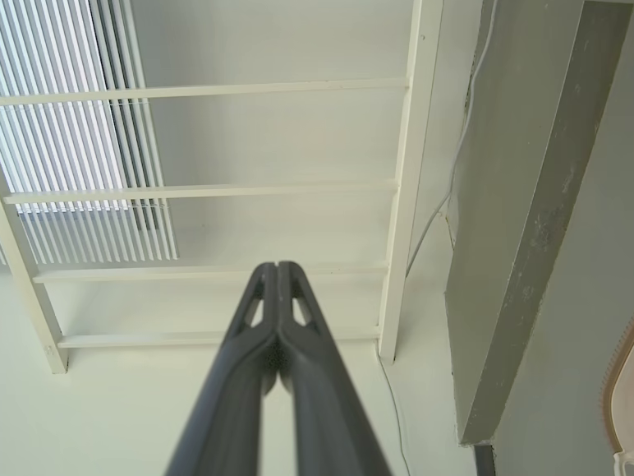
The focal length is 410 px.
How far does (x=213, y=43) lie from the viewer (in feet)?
2.987

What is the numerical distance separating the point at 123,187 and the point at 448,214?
0.825 metres

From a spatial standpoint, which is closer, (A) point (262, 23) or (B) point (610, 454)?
(B) point (610, 454)

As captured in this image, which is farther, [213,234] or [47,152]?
[213,234]

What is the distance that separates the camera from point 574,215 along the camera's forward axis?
738 mm

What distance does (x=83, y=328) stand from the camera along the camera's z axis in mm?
1012

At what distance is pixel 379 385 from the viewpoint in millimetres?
1047

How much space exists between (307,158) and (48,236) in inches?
27.54

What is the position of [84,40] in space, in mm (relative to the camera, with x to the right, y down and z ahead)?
(-454, -389, 737)

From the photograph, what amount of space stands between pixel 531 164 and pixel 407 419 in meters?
0.669

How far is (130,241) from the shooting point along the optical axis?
3.253 feet

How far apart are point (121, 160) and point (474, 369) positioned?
927 millimetres

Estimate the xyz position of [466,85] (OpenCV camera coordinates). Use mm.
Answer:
(340, -350, 974)

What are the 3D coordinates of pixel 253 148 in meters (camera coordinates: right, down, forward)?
(-0.166, -0.233, 1.042)

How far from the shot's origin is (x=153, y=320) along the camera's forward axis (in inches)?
40.84

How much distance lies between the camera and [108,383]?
990 millimetres

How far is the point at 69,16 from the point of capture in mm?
713

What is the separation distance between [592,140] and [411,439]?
0.761 m

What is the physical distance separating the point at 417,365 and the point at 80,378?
0.885 m

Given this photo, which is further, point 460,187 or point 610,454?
point 460,187

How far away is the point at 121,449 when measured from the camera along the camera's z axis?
3.095 feet
